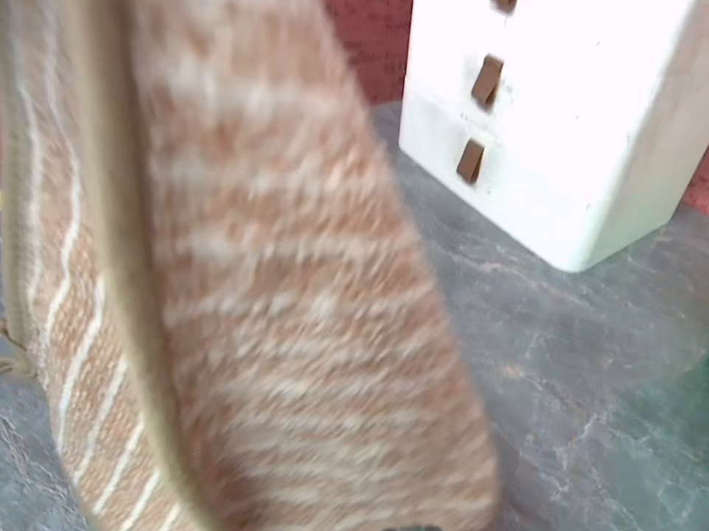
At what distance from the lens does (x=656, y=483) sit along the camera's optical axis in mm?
293

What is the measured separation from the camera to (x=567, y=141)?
1.306ft

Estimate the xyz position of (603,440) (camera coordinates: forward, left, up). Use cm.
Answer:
(31.5, -16.8, -10.9)

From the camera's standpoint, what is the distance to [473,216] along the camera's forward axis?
504 mm

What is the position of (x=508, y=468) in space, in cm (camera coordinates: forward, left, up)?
(30.1, -9.8, -11.9)

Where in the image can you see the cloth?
(258,299)

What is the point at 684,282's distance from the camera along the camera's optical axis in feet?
1.44

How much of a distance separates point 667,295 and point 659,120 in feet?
0.49

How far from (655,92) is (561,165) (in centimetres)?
8.5

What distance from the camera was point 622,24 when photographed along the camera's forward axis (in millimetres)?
334

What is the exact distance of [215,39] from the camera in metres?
0.07

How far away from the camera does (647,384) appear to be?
0.35 metres

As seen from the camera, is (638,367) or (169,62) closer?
(169,62)

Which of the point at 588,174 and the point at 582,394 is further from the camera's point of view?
the point at 588,174

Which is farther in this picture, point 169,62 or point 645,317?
point 645,317

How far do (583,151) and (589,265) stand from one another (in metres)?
0.11

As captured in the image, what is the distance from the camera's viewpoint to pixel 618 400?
339 millimetres

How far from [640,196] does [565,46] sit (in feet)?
0.50
